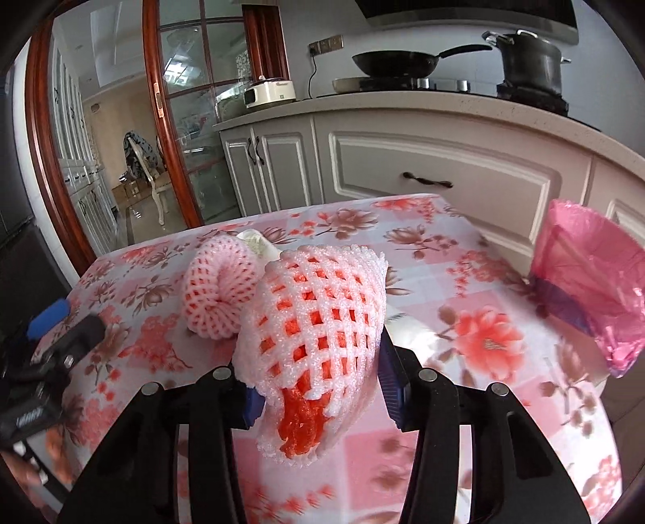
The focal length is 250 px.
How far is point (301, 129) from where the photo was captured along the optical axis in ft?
2.406

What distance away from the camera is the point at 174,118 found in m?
1.063

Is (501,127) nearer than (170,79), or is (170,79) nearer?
(501,127)

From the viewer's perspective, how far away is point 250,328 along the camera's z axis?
0.086 meters

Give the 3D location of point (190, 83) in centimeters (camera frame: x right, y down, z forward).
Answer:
(-80.1, -109.3, 101.8)

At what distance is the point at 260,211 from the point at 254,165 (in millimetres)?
261

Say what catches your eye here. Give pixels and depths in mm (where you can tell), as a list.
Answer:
- pink-white foam fruit net [322, 322]
- white wrapper [258, 241]: 272 mm
- white packet [407, 330]: 172 mm
- pink trash bag [584, 282]

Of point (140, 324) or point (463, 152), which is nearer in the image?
point (140, 324)

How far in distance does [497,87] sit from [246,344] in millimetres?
762

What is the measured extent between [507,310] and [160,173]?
304.3cm

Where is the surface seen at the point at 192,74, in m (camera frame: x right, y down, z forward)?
(-0.791, -1.155, 0.999)

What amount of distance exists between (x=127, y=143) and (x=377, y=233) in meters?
2.833

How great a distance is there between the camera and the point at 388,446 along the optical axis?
0.424 ft

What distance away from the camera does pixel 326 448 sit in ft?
0.285

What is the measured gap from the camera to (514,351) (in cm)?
16.2

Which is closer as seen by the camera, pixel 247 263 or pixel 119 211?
pixel 247 263

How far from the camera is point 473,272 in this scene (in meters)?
0.250

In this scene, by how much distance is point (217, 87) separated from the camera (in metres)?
1.157
